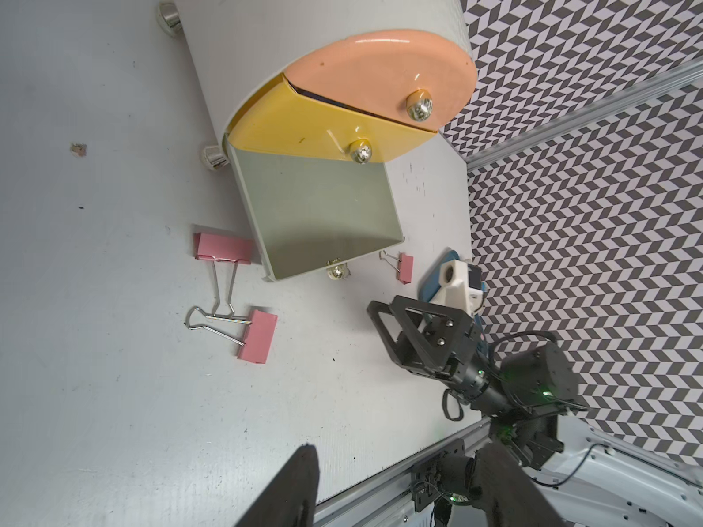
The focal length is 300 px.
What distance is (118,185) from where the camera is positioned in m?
0.286

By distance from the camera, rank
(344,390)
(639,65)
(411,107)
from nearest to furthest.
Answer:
1. (411,107)
2. (344,390)
3. (639,65)

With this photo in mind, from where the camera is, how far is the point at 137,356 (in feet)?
0.891

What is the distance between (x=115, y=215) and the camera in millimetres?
280

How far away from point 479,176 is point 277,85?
0.844 meters

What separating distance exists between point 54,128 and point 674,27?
952mm

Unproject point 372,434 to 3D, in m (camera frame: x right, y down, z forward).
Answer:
(0.036, 0.253, 0.451)

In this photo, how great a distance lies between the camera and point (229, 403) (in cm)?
31.5

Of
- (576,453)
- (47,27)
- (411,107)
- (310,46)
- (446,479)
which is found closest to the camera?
(310,46)

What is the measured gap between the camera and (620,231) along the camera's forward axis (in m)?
0.648

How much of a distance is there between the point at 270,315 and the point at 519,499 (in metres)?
0.311

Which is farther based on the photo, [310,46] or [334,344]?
[334,344]

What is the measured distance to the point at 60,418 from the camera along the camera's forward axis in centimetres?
23.5

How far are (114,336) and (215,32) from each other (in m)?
0.235

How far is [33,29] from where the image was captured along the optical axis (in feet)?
0.886

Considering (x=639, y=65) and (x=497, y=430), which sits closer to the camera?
(x=497, y=430)

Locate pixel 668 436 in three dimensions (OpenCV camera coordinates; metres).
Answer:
(0.672, 0.341, 0.533)

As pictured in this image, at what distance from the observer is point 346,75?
0.688 feet

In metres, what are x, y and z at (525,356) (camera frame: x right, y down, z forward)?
(0.200, 0.100, 0.315)

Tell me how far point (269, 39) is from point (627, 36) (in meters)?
0.756

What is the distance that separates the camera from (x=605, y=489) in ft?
1.041

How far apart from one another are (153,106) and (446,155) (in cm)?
67.2

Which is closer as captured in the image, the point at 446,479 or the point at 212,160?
the point at 212,160
